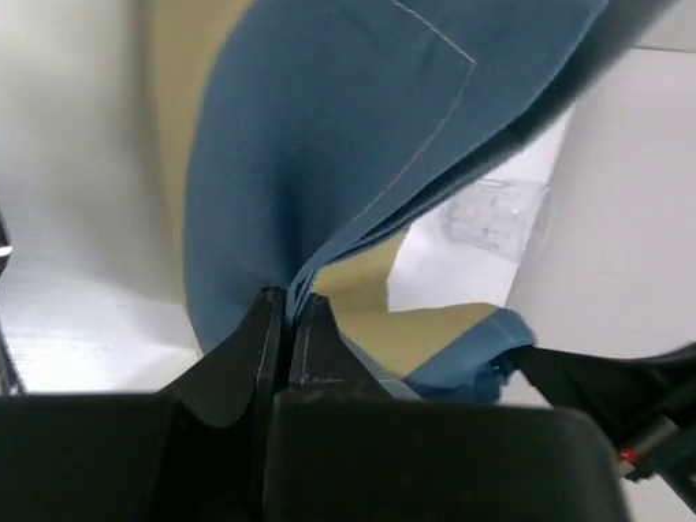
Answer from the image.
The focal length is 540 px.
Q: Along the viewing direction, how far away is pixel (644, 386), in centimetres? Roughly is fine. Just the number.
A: 35
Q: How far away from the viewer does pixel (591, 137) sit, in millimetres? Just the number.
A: 863
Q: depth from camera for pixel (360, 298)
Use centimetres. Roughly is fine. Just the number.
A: 45
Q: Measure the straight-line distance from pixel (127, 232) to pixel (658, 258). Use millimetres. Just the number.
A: 765
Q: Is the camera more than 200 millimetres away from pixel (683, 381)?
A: Yep
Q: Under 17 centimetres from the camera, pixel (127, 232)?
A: Nope
